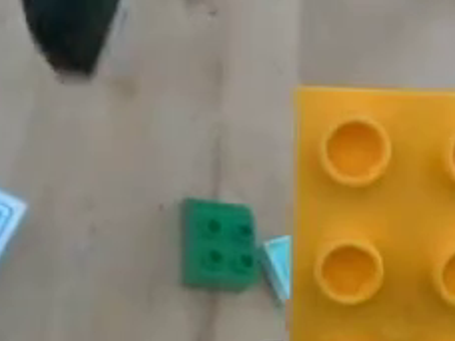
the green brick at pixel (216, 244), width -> 1.4 inches
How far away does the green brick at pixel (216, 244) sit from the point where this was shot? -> 12.3 inches
